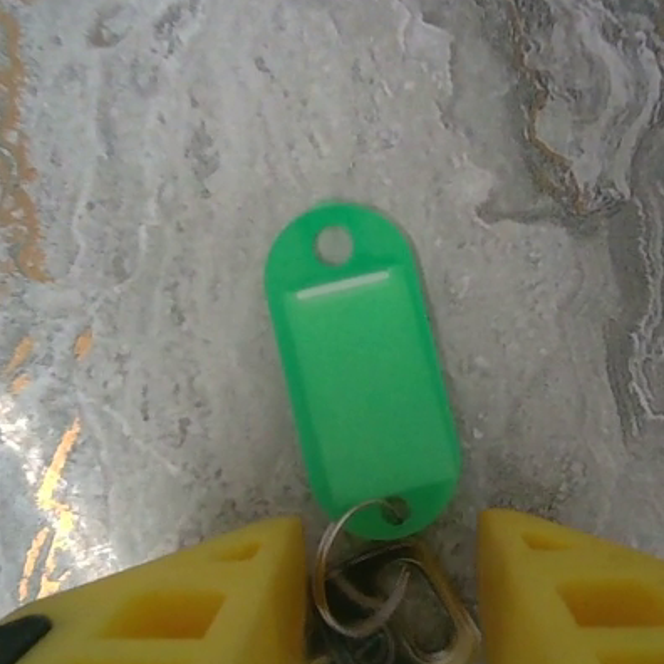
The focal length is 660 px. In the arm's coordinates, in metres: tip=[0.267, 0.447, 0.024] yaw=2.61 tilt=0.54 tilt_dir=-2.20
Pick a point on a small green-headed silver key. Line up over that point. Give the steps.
Small green-headed silver key: pixel (357, 381)
Where the gripper would land: (391, 545)
Error right in the picture ≈ -0.005 m
Error up in the picture ≈ 0.024 m
Picture right, in the arm's axes = (cos(yaw), sin(yaw)) = (cos(2.61), sin(2.61)) = (-0.862, 0.507)
Picture up, in the arm's axes = (-sin(yaw), cos(yaw)) = (-0.507, -0.862)
Move = error right × picture right + error up × picture up = -0.005 × (-0.862, 0.507) + 0.024 × (-0.507, -0.862) = (-0.008, -0.023) m
New position = tip + move = (0.267, 0.447) + (-0.008, -0.023) = (0.259, 0.424) m
Distance to move = √((-0.008)² + (-0.023)²) = 0.024 m
Already lined up (within 0.02 m)? 0.024 ≥ 0.02, so no
